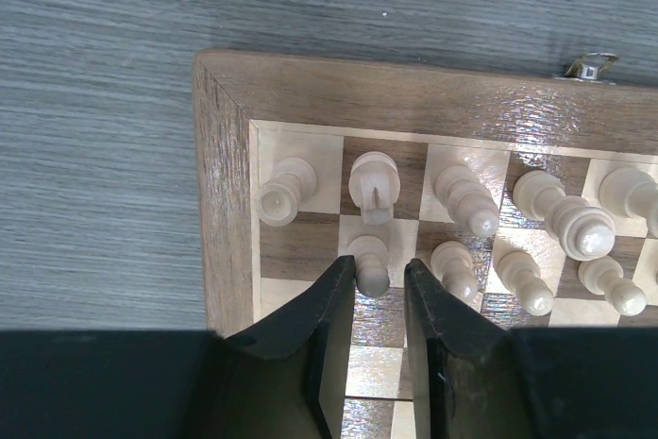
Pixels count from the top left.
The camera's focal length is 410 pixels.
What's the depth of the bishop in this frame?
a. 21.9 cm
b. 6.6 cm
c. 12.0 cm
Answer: c
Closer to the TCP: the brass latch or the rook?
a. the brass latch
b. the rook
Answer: b
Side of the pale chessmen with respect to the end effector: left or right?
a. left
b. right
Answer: b
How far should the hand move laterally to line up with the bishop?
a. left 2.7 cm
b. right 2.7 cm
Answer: b
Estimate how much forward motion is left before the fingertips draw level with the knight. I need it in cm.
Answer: 0.8 cm.
